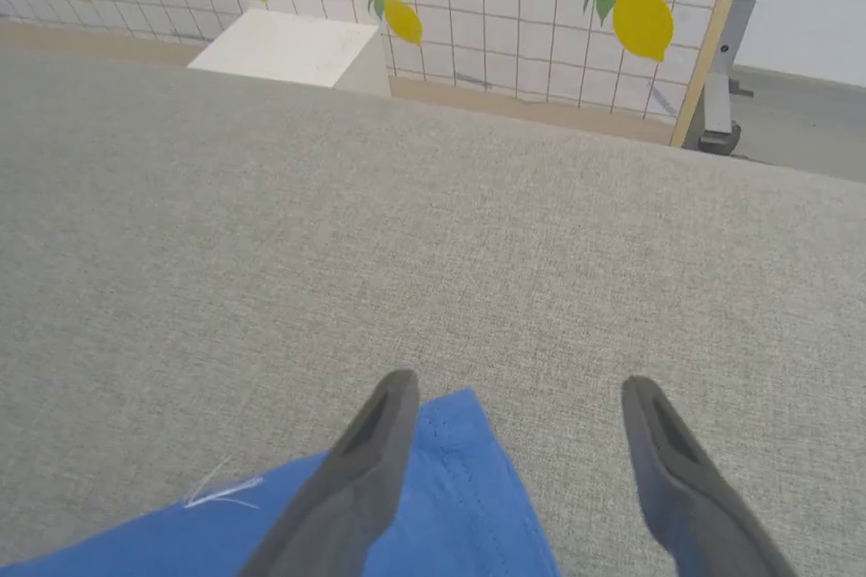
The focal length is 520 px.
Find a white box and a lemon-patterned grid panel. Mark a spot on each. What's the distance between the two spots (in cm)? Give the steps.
White box: at (288, 47), depth ~ 72.9 cm
Lemon-patterned grid panel: at (510, 36), depth ~ 72.1 cm
Gap in the image plane ~ 31.4 cm
Depth gap = 72.9 - 72.1 = 0.8 cm
Straight-line distance = sqrt(gap in the image plane**2 + depth gap**2) = sqrt(31.4**2 + 0.8**2) = 31.4 cm
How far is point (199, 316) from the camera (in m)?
0.206
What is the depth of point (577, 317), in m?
0.213
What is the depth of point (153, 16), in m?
0.843
